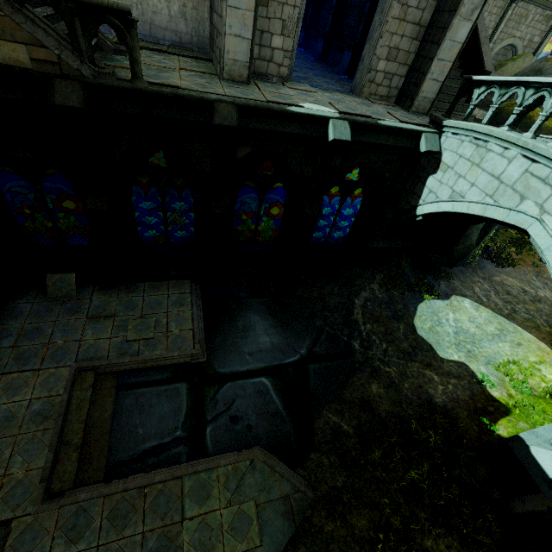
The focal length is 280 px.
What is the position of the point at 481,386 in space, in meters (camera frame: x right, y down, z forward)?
(7.02, 3.78, 9.42)

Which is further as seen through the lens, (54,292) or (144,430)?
(54,292)

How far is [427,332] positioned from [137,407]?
10537 millimetres

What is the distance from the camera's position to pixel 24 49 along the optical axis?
5.27 meters

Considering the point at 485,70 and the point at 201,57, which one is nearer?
the point at 201,57

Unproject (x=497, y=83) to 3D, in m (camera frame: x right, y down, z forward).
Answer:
(5.89, -5.13, 7.35)

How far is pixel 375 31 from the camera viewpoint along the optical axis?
8.89 m

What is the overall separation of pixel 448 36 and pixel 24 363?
15488 millimetres

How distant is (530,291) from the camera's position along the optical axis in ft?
47.0

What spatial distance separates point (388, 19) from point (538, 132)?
6928 mm

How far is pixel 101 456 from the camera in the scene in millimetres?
6543

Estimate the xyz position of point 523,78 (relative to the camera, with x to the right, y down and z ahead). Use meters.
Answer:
(6.01, -4.80, 6.69)

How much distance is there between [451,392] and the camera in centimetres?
920

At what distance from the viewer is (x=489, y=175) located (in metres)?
7.48

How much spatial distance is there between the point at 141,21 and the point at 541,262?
2288cm

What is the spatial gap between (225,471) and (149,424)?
7.69ft

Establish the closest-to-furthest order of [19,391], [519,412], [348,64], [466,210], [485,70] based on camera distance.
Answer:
1. [19,391]
2. [466,210]
3. [519,412]
4. [485,70]
5. [348,64]

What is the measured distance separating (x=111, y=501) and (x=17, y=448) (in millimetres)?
2500

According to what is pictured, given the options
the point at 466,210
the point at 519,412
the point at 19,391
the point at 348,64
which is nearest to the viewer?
the point at 19,391

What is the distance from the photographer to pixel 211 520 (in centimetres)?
598

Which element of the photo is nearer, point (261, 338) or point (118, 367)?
point (118, 367)

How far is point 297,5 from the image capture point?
7871mm

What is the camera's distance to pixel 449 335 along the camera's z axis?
11.1 m
